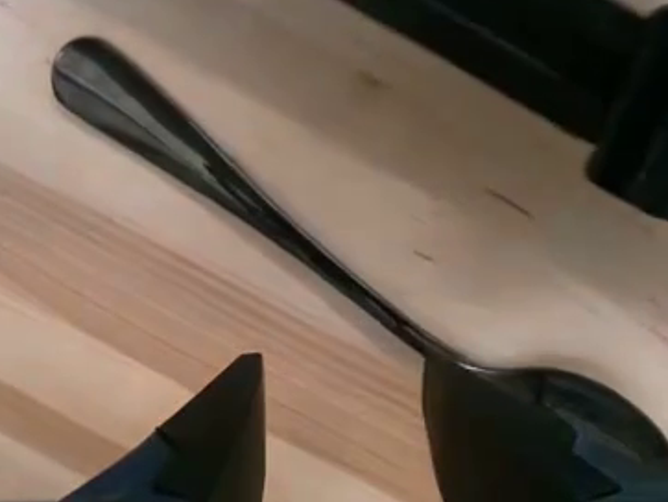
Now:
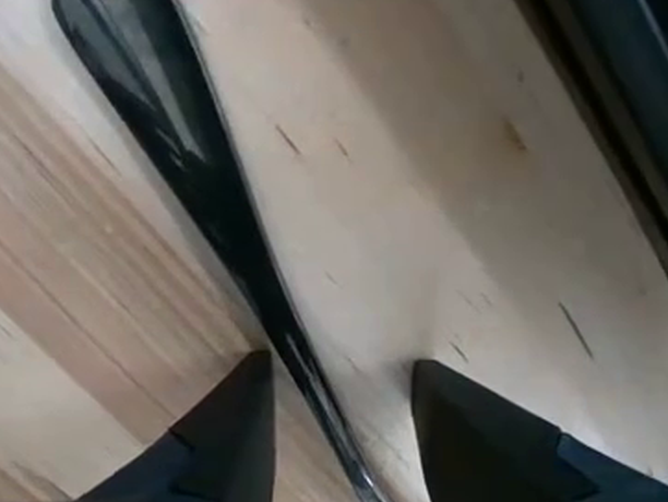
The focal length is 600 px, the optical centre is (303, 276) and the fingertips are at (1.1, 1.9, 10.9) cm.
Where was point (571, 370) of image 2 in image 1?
[519, 234]
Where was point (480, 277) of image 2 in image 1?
[415, 195]
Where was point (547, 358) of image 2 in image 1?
[497, 235]
